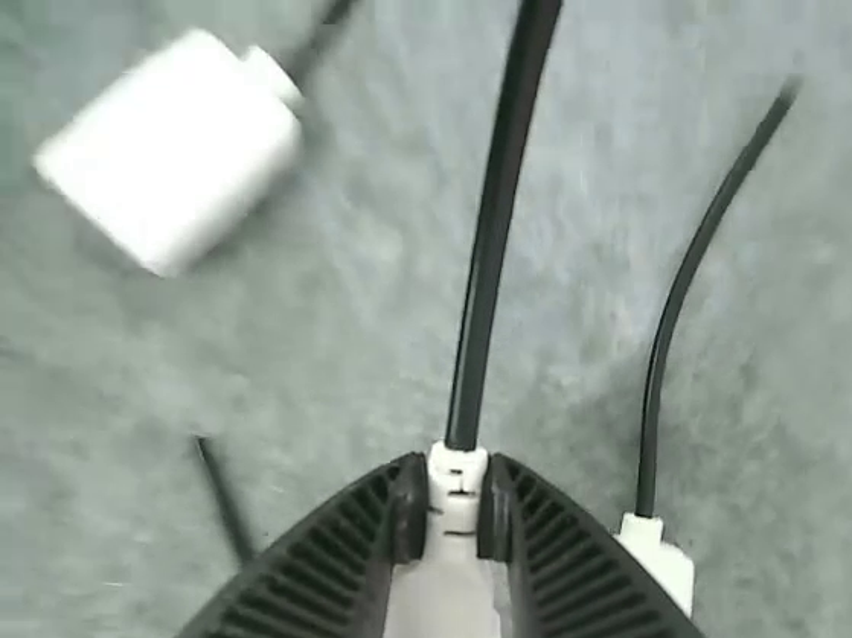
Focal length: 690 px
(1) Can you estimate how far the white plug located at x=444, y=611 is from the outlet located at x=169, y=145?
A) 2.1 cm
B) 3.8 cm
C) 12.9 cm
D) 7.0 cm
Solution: C
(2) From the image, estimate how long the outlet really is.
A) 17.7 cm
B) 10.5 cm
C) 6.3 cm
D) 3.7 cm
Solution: C
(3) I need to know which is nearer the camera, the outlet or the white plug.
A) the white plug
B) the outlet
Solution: A
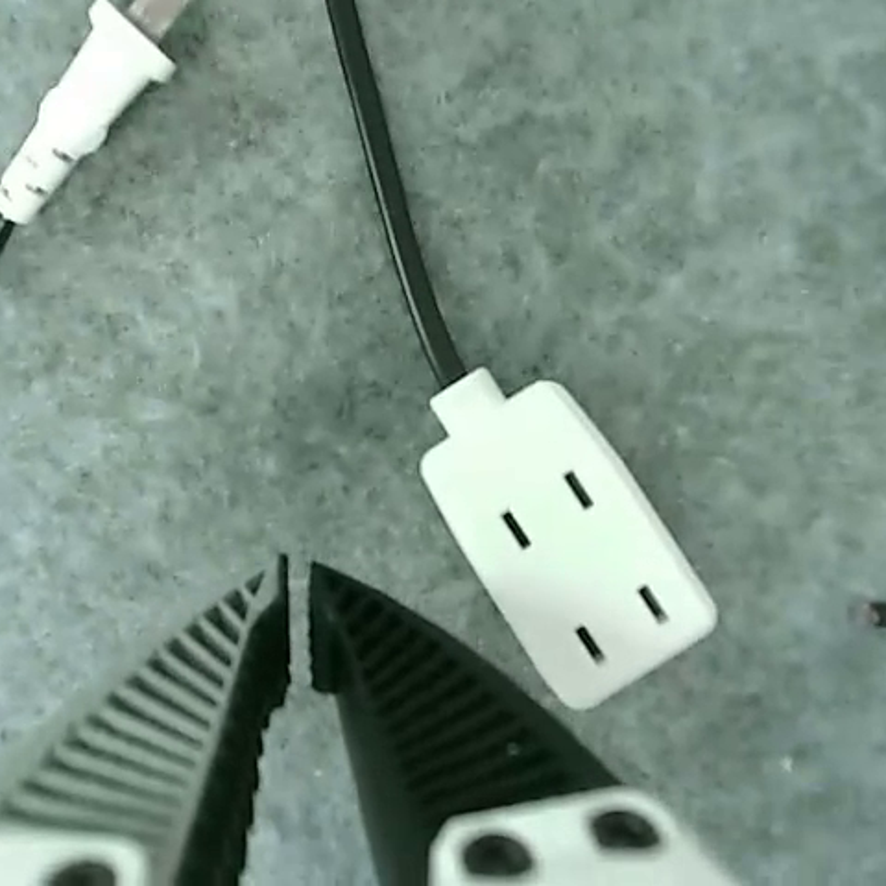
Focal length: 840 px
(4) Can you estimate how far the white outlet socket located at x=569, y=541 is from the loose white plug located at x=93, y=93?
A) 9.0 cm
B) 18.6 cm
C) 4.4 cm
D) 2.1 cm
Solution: A
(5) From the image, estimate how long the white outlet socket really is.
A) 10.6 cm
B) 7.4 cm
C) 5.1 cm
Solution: C
